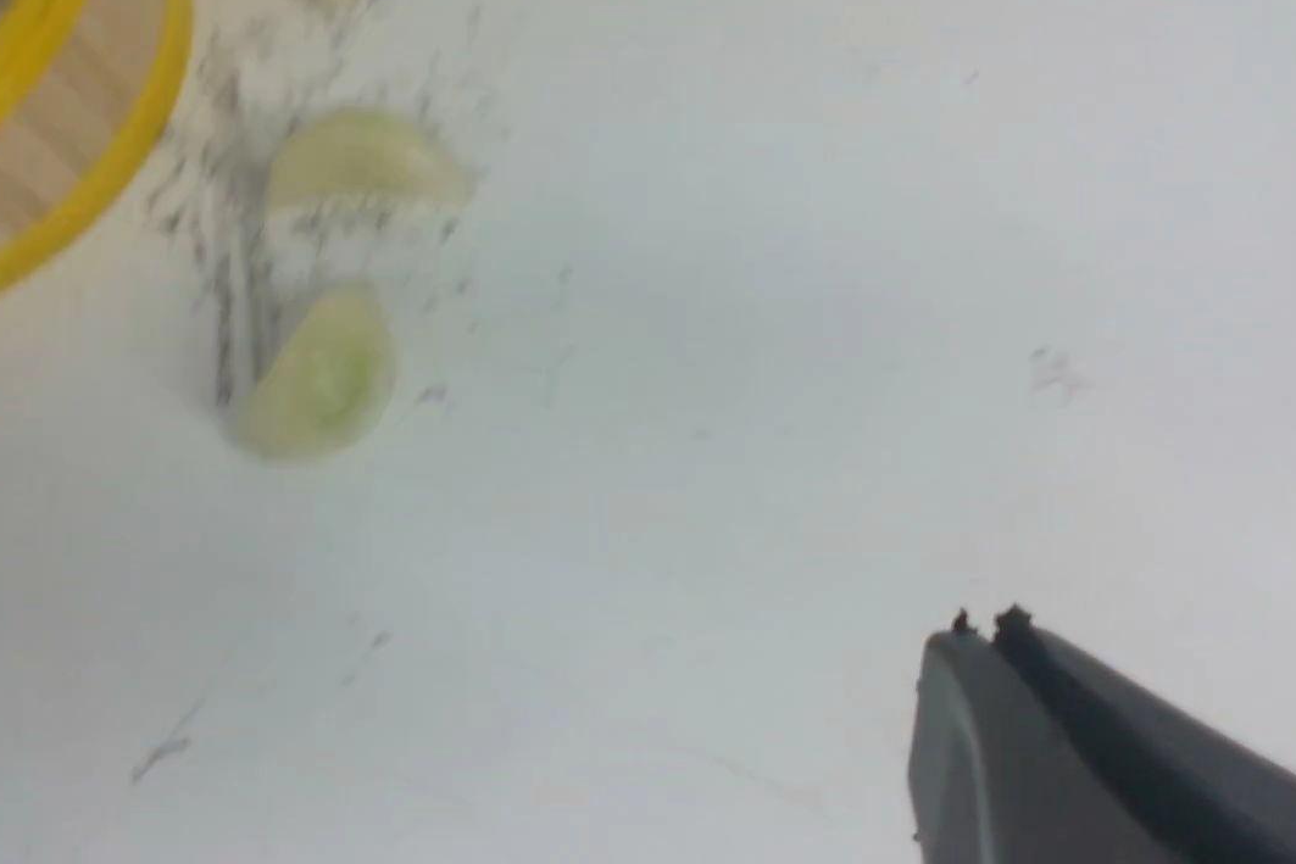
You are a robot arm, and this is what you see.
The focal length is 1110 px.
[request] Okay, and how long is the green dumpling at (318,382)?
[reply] The object referred to as the green dumpling at (318,382) is roughly 55 mm long.
